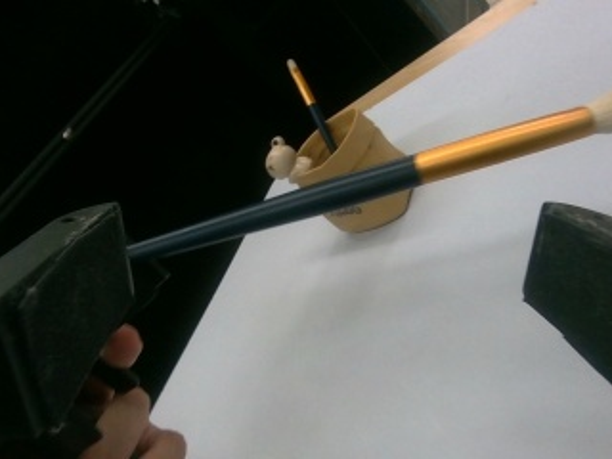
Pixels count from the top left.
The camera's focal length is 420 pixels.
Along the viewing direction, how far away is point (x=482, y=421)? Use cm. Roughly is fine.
Maybe 18 cm.

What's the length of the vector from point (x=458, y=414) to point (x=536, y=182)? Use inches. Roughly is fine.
5 in or so.

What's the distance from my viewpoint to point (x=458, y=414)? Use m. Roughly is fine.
Estimated at 0.19 m.

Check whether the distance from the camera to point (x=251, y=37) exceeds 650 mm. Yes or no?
yes

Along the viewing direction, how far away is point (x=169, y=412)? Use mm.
Estimated at 445 mm.

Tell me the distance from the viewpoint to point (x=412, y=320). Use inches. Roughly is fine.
It's about 10 in away.

